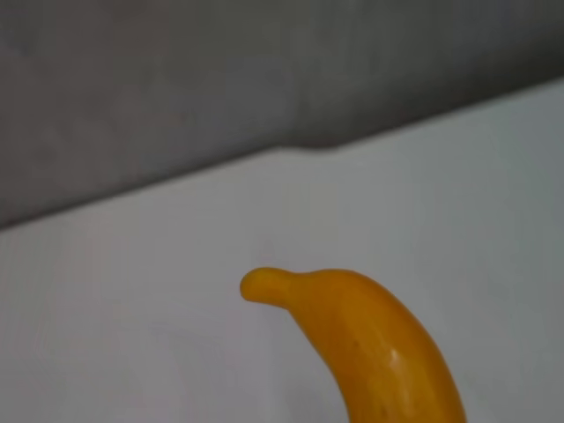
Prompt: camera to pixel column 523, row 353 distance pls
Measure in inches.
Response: Somewhere near 13.3 in.

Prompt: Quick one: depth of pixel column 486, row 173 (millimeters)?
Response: Roughly 447 mm.

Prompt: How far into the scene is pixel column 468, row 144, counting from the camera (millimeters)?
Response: Its depth is about 473 mm.

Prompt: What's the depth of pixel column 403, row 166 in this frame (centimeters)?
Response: Its depth is about 47.4 cm.

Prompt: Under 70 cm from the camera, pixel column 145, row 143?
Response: Yes

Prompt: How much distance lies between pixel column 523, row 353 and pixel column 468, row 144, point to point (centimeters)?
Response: Roughly 20.1 cm in a straight line.

